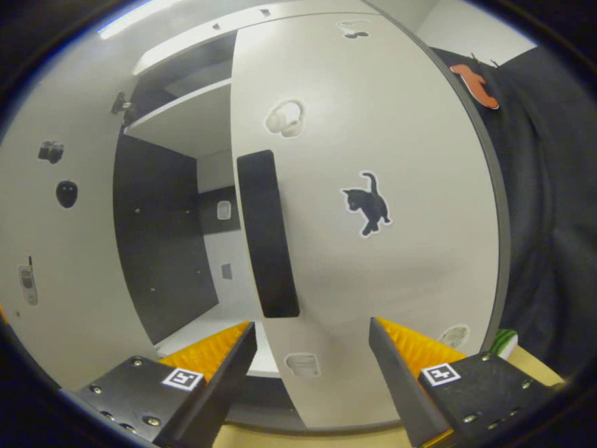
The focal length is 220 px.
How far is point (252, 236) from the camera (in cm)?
15.9
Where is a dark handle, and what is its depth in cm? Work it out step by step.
Pixel: (255, 165)
Edges: (246, 239), (285, 232)
Apparent size = √((285 - 246)² + (239 - 232)²) = 40 px
True size ≈ 3.0 cm
Distance from the camera = focal length · true size / apparent size = 220 · 3.0 / 40 = 16.5 cm
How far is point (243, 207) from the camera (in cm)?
15.9
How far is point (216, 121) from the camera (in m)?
0.346
